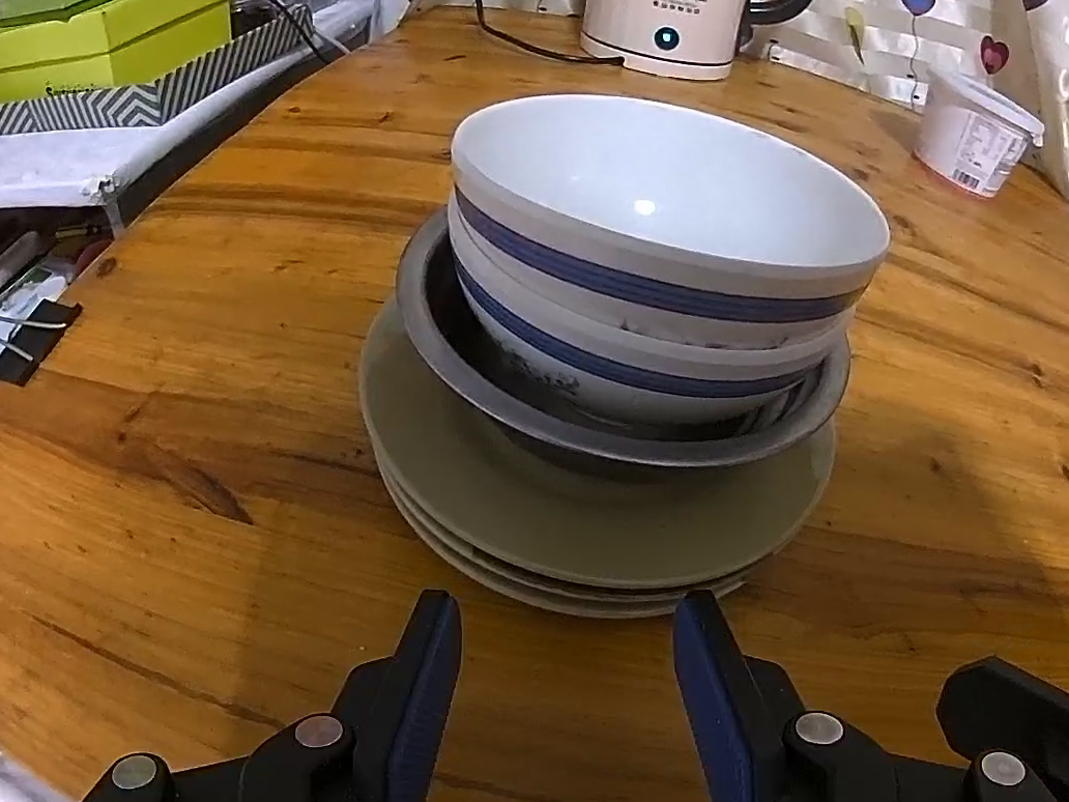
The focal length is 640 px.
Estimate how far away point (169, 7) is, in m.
0.344
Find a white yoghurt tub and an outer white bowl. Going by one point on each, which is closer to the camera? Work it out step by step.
White yoghurt tub: pixel (977, 132), depth ≈ 39.7 cm
Outer white bowl: pixel (619, 375), depth ≈ 13.3 cm
Compare the depths: 13.3 < 39.7
Closer to the camera: outer white bowl
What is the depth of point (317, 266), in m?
0.265
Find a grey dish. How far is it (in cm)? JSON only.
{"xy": [448, 338], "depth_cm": 15.2}
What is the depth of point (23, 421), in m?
0.194
